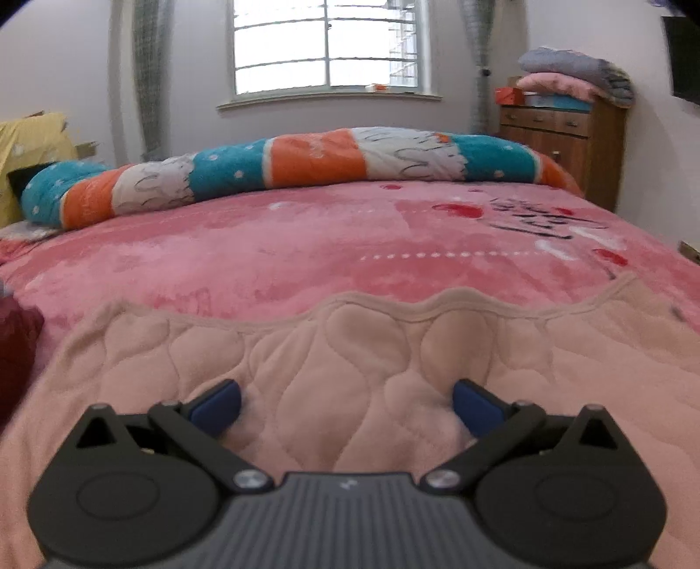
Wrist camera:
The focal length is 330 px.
Give the depth of the spot at (300, 225) relative to the camera. Measure in cm. 45.5
How much distance lies between the spot at (185, 296) and the spot at (449, 259), point to point? Measure in cm. 28.1
Estimate how far from the lens the spot at (131, 242) is. Measure in cm. 46.7
Which is at less depth: the spot at (371, 279) or the spot at (358, 54)? spot at (371, 279)
From where the camera stands, is the spot at (577, 85) or the spot at (185, 296) closer? spot at (185, 296)
Quick one: depth of the spot at (449, 259)? Measure in cm. 33.6
How much is the distance from the spot at (300, 225) to the spot at (577, 85)? Measure in cm. 142.6
How far is the spot at (131, 242) located from the spot at (371, 279)? Measure in cm. 44.3
